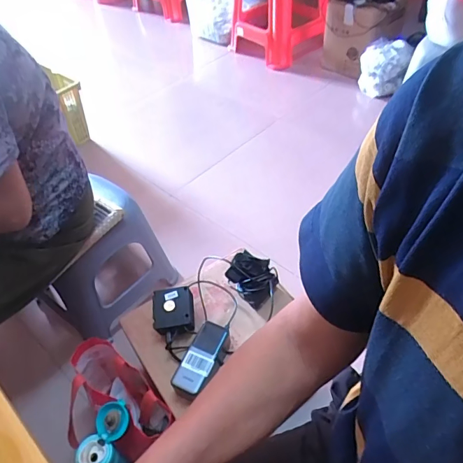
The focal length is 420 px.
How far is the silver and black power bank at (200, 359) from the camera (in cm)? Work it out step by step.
Endpoints: (224, 327), (183, 396)
Actual span ≈ 14.3 cm
Apparent span = sqrt((224 - 183)^2 + (396 - 327)^2) = 80 px
Distance from the camera = focal length * actual span / apparent span = 420 * 14.3 / 80 = 75.1 cm
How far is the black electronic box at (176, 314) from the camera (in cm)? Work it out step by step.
Endpoints: (173, 287), (173, 334)
Actual span ≈ 9.1 cm
Apparent span = 334 - 287 = 47 px
Distance from the camera = focal length * actual span / apparent span = 420 * 9.1 / 47 = 81.3 cm
